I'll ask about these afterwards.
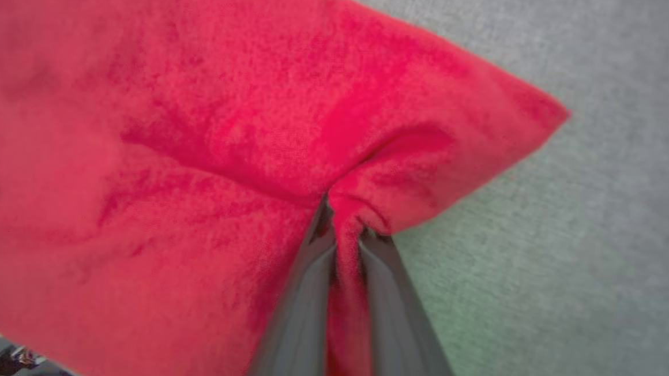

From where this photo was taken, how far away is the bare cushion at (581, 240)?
about 8.5 centimeters
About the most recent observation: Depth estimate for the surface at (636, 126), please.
about 8.2 centimeters
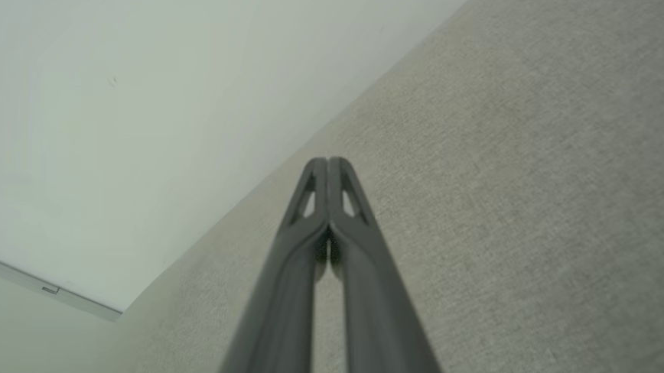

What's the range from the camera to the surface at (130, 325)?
about 59.0 centimeters
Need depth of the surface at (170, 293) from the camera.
about 53.2 centimeters
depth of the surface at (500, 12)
about 32.0 centimeters
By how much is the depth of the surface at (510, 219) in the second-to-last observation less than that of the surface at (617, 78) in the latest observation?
11.1 centimeters
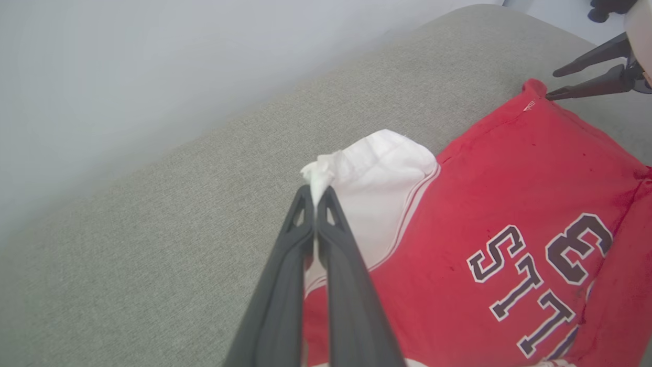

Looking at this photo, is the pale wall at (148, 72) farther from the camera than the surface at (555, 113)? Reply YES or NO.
YES
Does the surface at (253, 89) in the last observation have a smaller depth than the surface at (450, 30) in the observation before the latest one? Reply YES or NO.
NO
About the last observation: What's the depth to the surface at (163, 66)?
about 40.6 centimeters
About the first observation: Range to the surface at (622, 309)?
about 8.3 centimeters
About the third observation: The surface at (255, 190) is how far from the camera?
about 28.3 centimeters
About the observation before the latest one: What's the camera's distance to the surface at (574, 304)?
about 16.3 centimeters
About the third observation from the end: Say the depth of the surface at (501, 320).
about 8.9 centimeters
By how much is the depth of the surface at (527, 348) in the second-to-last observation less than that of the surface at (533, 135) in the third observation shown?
13.6 centimeters
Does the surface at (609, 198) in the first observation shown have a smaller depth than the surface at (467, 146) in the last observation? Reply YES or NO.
YES
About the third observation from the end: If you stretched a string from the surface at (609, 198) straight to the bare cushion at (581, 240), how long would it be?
about 1.6 centimeters
